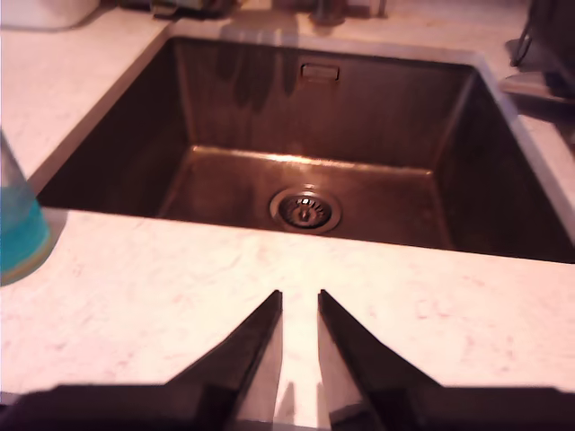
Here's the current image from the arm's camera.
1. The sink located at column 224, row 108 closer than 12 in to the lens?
No.
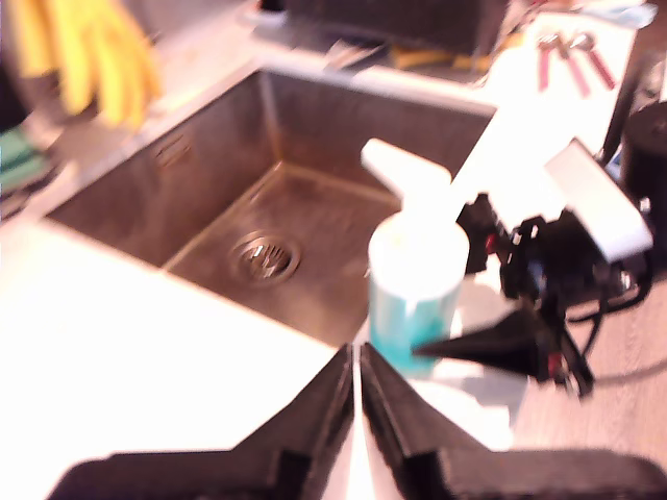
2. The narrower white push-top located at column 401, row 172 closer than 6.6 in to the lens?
No.
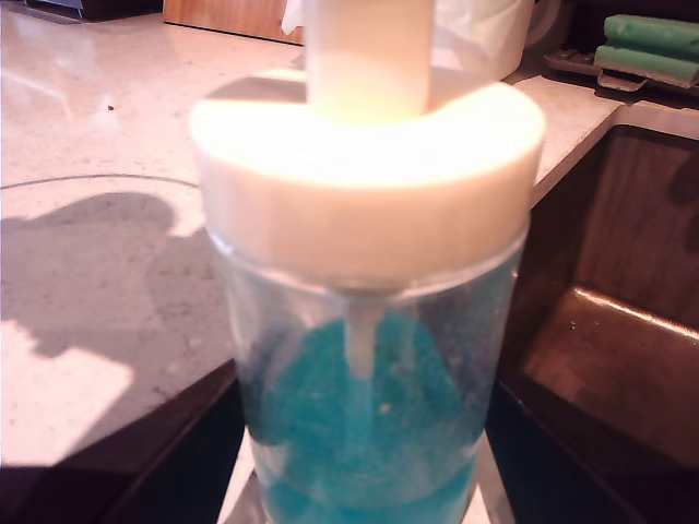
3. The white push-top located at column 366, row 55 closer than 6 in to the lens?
Yes.
